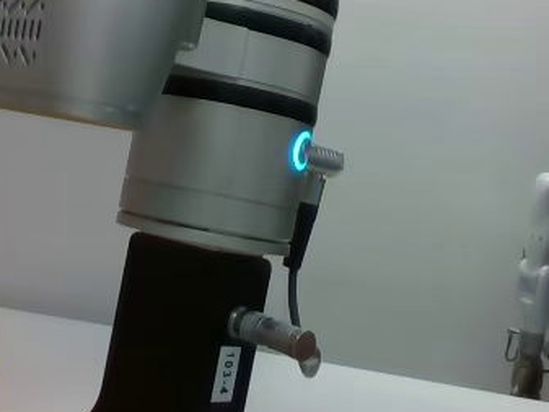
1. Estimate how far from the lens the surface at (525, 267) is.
2.31 metres
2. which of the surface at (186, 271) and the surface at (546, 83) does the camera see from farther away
the surface at (546, 83)
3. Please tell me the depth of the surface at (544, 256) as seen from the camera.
2.27 metres
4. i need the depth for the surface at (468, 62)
2.56 metres
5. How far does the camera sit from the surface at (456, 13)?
2.55 metres
